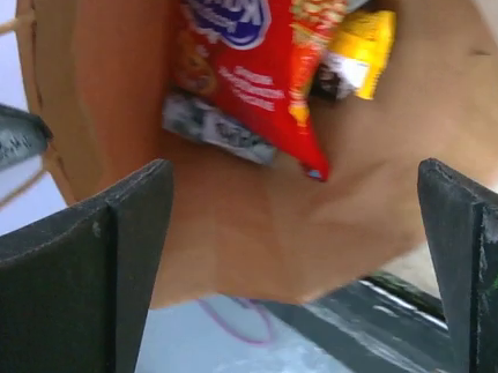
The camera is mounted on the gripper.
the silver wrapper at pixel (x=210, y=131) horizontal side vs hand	Left.
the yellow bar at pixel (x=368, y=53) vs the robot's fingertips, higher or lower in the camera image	Higher.
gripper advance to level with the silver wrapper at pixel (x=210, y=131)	18 cm.
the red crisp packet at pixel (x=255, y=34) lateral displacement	3 cm to the left.
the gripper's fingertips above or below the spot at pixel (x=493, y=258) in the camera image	Above.
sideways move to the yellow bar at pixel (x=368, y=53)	5 cm to the right.
